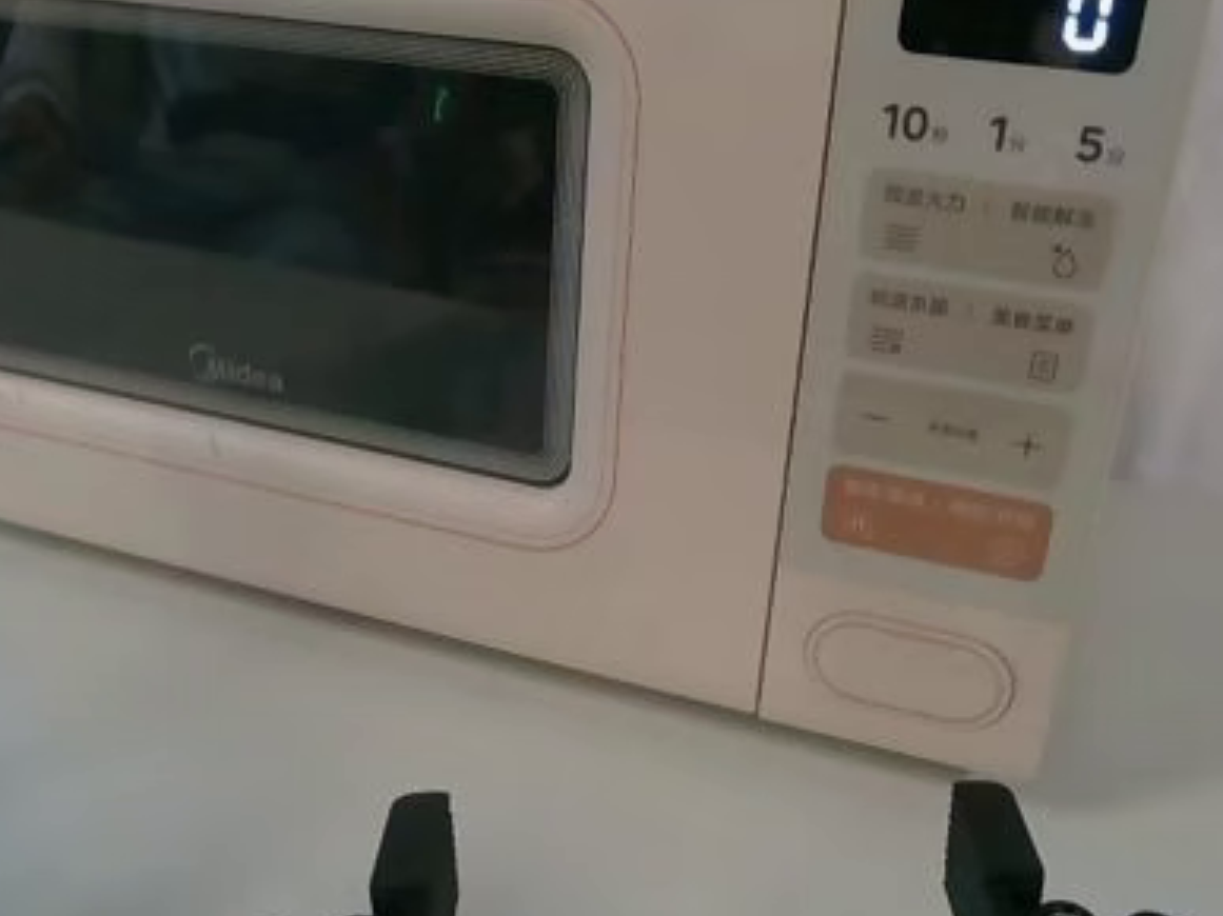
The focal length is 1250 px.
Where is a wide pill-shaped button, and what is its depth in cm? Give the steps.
Location: (911, 668)
Opposite edges: (808, 643), (1014, 694)
Size in pixels = √((1014 - 808)² + (694 - 643)²) = 212 px
True size ≈ 5.8 cm
Distance = focal length · true size / size in pixels = 1250 · 5.8 / 212 = 34.2 cm
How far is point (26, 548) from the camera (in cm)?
45.1
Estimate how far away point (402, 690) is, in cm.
39.0
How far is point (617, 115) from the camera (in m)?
0.32
